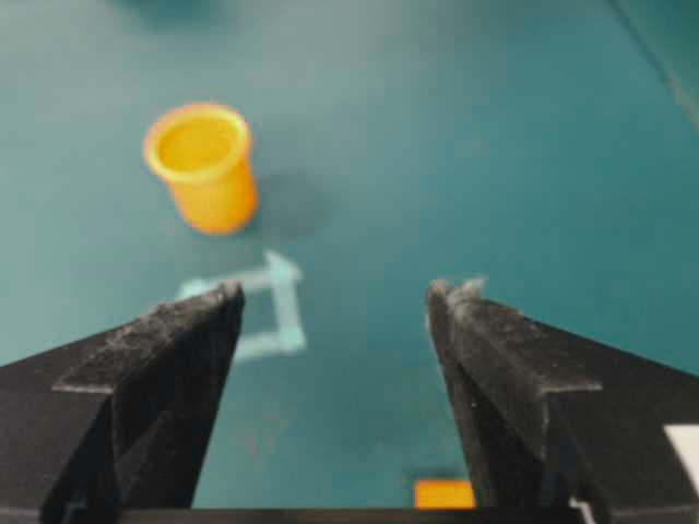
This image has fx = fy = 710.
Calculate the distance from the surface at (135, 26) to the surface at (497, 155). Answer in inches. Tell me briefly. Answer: Roughly 12.5 in in a straight line.
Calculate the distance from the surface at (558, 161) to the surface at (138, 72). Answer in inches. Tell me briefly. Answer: Roughly 12.6 in in a straight line.
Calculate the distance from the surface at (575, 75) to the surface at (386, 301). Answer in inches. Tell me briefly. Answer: Roughly 9.1 in in a straight line.
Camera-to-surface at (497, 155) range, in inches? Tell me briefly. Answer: Close to 18.2 in.
